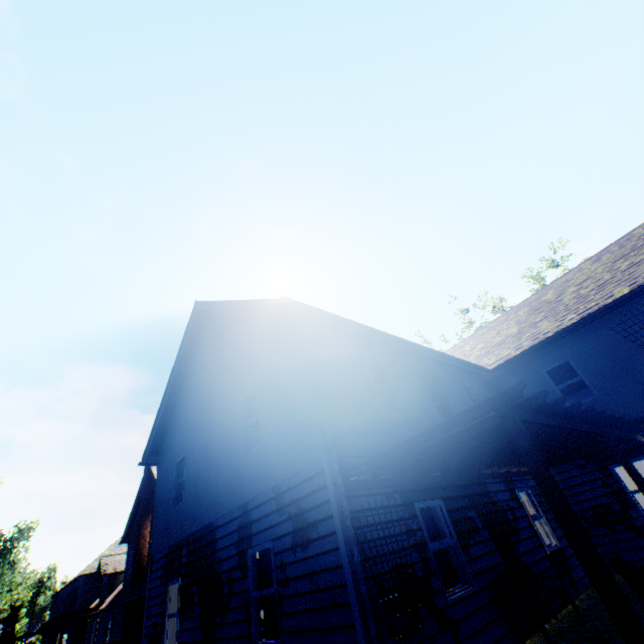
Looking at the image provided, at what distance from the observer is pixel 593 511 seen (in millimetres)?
10242

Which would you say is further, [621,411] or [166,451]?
[166,451]

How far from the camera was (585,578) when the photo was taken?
9.03 meters

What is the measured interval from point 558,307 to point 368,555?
44.1ft

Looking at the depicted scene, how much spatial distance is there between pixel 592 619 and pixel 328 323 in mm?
8120

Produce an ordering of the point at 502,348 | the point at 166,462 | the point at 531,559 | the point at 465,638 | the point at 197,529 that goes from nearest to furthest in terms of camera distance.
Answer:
1. the point at 465,638
2. the point at 531,559
3. the point at 197,529
4. the point at 166,462
5. the point at 502,348

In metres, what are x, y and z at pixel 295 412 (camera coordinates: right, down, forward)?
(-0.58, 1.95, 6.98)

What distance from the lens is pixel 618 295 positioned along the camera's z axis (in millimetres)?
10977

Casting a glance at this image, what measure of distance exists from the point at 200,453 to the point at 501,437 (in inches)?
340

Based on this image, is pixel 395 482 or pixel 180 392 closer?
pixel 395 482

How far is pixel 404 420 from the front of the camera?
26.6ft

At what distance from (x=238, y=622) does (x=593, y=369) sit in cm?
1279

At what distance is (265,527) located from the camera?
6.78m

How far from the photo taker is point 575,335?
11766mm

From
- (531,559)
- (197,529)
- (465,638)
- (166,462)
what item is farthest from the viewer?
(166,462)

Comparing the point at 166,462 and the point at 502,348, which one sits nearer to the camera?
the point at 166,462

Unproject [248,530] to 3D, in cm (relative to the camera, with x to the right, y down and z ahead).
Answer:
(-166, 469, 723)

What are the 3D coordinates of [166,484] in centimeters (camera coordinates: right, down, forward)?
(-580, 606, 1202)

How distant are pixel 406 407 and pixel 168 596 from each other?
29.5 feet

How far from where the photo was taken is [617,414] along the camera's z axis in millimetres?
10375

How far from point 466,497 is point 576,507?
19.3 feet

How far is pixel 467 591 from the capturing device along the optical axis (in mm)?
6074

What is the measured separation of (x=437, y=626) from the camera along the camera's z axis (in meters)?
5.26
